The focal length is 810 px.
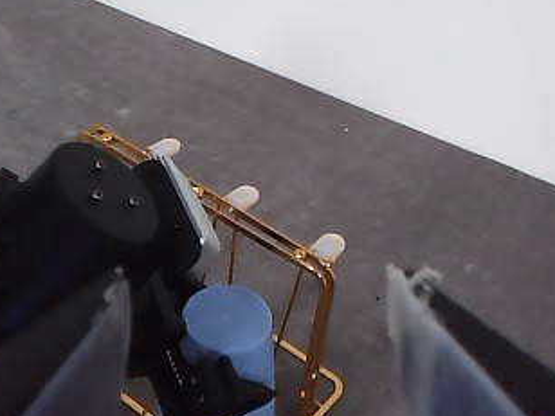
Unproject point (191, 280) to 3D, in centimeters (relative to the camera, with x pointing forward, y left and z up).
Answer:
(44.5, 4.6, -3.9)

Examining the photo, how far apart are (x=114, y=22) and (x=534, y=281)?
24.48 inches

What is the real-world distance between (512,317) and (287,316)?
0.693 feet

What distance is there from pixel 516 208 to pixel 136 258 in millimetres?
593

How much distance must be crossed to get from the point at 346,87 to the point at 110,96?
0.927ft

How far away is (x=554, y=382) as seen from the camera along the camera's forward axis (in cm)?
8.5

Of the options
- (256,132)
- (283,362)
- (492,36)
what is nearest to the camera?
(283,362)

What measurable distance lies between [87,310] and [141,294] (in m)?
0.30

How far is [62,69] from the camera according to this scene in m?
0.95

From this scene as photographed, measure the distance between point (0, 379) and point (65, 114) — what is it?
32.99 inches

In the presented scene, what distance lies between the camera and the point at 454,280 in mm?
774

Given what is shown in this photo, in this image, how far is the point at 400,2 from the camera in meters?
0.88

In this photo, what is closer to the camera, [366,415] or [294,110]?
[366,415]

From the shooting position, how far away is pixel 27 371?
0.292ft

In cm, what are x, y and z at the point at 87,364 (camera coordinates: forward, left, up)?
(9.7, 2.2, -1.8)

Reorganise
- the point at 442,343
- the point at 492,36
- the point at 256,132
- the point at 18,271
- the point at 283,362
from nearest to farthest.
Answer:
the point at 442,343 < the point at 18,271 < the point at 283,362 < the point at 492,36 < the point at 256,132

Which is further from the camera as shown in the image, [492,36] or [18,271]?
[492,36]

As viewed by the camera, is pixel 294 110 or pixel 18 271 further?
pixel 294 110

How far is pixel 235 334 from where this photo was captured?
1.380ft

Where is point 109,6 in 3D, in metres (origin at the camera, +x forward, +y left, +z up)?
(1.095, 0.231, 0.277)

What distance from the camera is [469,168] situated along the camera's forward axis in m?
0.92

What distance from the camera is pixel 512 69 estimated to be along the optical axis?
864 mm

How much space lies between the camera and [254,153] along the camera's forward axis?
0.88 m
